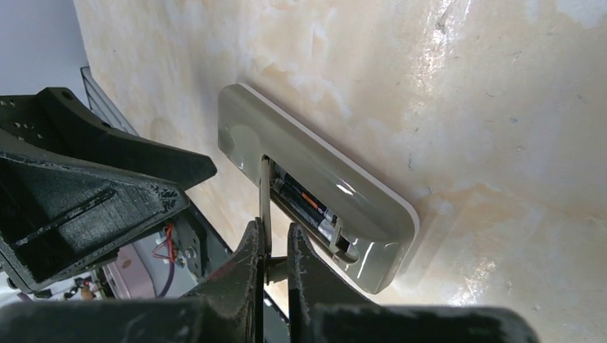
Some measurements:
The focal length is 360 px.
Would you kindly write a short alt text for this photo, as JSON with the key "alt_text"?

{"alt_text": "A black gripper over a glossy grey device with an open compartment, resting on a cream marbled surface"}

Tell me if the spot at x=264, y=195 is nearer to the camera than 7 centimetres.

no

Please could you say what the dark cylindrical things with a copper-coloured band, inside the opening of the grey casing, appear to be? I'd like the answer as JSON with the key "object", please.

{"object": "batteries"}

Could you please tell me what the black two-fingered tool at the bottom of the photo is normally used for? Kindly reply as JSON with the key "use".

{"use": "gripping and holding objects"}

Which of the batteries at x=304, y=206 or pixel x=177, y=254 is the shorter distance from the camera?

the batteries at x=304, y=206

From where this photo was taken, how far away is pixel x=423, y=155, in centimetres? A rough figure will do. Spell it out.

thirteen centimetres

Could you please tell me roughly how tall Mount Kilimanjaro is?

About 5,895 metres

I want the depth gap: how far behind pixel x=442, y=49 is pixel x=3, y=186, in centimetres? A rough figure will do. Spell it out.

five centimetres

